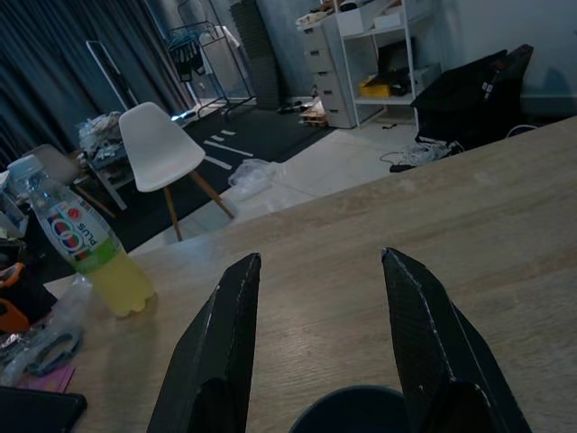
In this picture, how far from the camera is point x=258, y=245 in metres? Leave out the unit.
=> 0.502
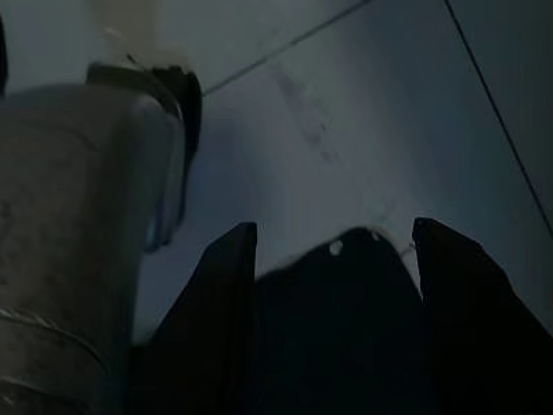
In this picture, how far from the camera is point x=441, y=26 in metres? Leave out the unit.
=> 0.615
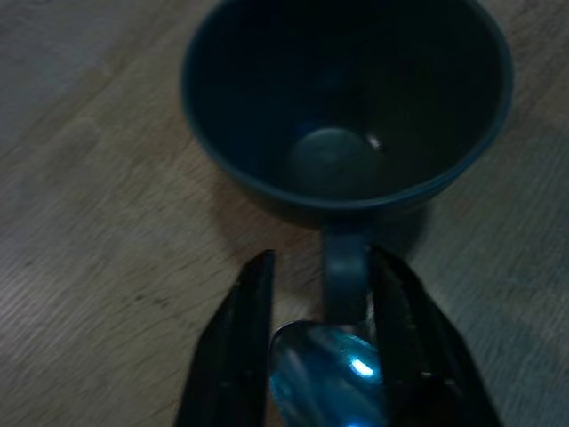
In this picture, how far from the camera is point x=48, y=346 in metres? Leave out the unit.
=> 0.167
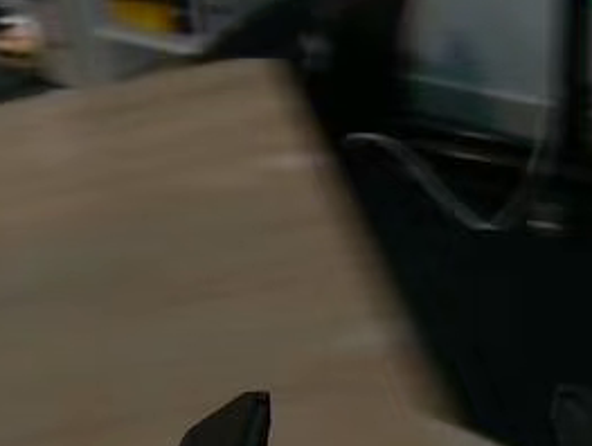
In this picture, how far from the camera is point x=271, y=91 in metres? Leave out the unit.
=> 0.677
